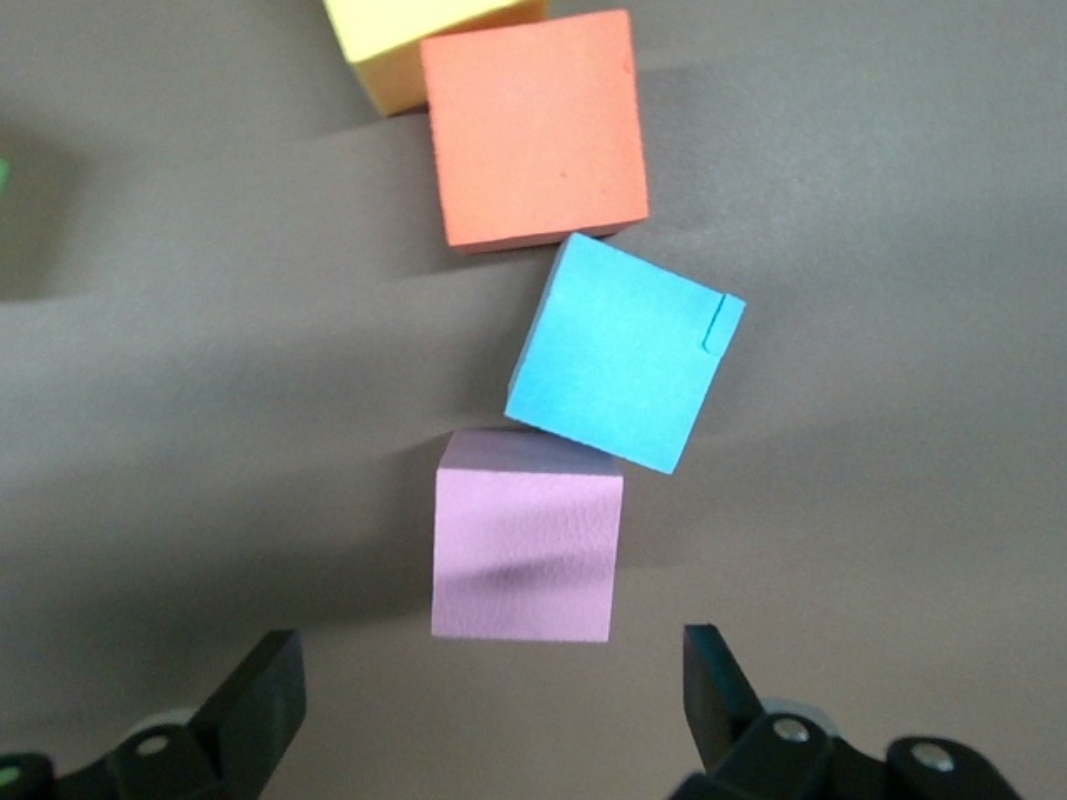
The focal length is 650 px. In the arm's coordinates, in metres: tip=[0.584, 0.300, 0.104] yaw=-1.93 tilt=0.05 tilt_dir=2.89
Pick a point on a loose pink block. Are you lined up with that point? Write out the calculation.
Loose pink block: pixel (527, 557)
Spot straight below the gripper: (501, 560)
Error right in the image ≈ 0.009 m
Error up in the image ≈ 0.001 m
Image right, in the arm's axes = (cos(yaw), sin(yaw)) = (cos(-1.93), sin(-1.93)) = (-0.352, -0.936)
Image up, in the arm's axes = (-sin(yaw), cos(yaw)) = (0.936, -0.352)
Move = error right × image right + error up × image up = 0.009 × (-0.352, -0.936) + 0.001 × (0.936, -0.352) = (-0.002, -0.009) m
Goal = tip + move = (0.584, 0.300) + (-0.002, -0.009) = (0.582, 0.291) m
Distance to move = √((-0.002)² + (-0.009)²) = 0.009 m
Lined up (within 0.02 m)? 0.009 < 0.02, so yes
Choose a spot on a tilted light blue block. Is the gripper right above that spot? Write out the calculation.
Tilted light blue block: pixel (624, 354)
Spot straight below the gripper: (501, 560)
Error right in the image ≈ 0.040 m
Error up in the image ≈ 0.066 m
Image right, in the arm's axes = (cos(yaw), sin(yaw)) = (cos(-1.93), sin(-1.93)) = (-0.352, -0.936)
Image up, in the arm's axes = (-sin(yaw), cos(yaw)) = (0.936, -0.352)
Move = error right × image right + error up × image up = 0.040 × (-0.352, -0.936) + 0.066 × (0.936, -0.352) = (0.048, -0.061) m
Goal = tip + move = (0.584, 0.300) + (0.048, -0.061) = (0.632, 0.239) m
Distance to move = √(0.048² + (-0.061)²) = 0.078 m
Lined up (within 0.02 m)? 0.078 ≥ 0.02, so no
